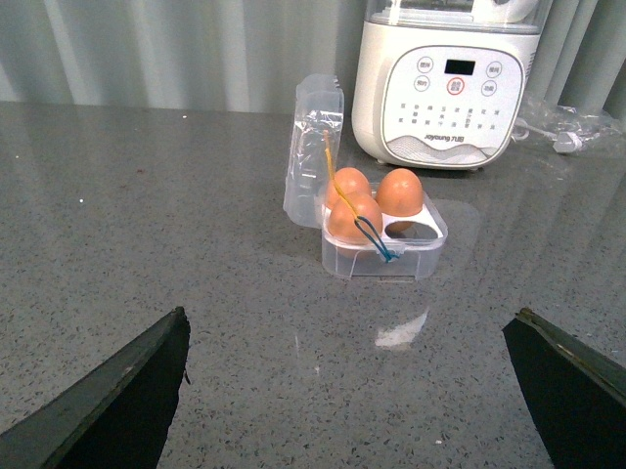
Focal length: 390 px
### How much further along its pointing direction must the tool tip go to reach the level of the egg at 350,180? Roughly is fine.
Ignoring sideways offset, the egg at 350,180 is ahead of the fingertips along the approach axis by 23 cm.

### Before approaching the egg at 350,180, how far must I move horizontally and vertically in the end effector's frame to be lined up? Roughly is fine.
The in-plane displacement from the gripper axis to the egg at 350,180 amounts to 2 cm to the right and 5 cm down.

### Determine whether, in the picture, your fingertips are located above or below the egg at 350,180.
The fingertips appear below the egg at 350,180 in the picture.

